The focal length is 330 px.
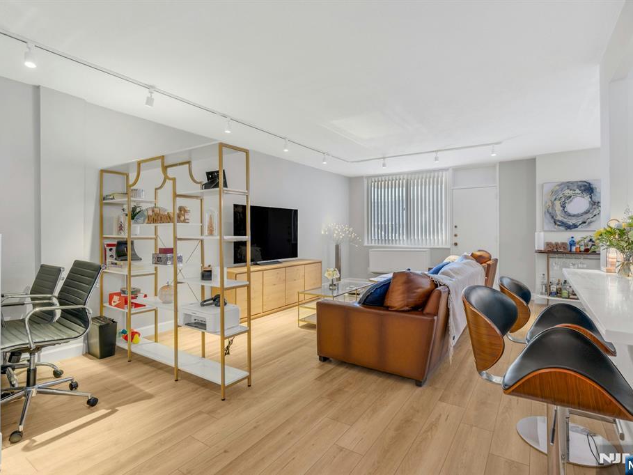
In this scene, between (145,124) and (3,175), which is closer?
(3,175)

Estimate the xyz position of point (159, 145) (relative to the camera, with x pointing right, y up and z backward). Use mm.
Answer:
(-1940, 1139, -4082)

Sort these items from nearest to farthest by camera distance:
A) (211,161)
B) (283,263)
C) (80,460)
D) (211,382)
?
(80,460) → (211,382) → (211,161) → (283,263)

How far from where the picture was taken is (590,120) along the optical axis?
4.10 m

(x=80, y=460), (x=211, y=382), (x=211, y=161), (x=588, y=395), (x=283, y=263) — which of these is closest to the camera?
(x=588, y=395)

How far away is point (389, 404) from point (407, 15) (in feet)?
8.51

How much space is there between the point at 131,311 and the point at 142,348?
0.39 meters

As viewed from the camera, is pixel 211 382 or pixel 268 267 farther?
pixel 268 267

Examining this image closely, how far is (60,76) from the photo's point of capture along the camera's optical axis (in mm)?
2819

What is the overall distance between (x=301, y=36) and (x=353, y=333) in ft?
7.78

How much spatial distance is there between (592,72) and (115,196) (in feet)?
15.1

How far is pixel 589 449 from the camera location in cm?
191

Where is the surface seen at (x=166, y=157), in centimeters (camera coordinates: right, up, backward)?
(-129, 69, -285)

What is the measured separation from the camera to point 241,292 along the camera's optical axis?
15.0 feet

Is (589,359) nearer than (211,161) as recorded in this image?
Yes

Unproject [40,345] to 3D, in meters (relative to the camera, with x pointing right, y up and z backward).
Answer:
(-1.81, -0.70, -2.15)

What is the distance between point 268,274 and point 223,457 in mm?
3273

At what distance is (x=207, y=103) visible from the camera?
338cm

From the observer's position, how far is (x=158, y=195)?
4019 mm

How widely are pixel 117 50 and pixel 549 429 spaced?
339 cm

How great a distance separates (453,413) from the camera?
2.31 m

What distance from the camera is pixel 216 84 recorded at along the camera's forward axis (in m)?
2.96

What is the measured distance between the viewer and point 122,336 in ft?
11.5
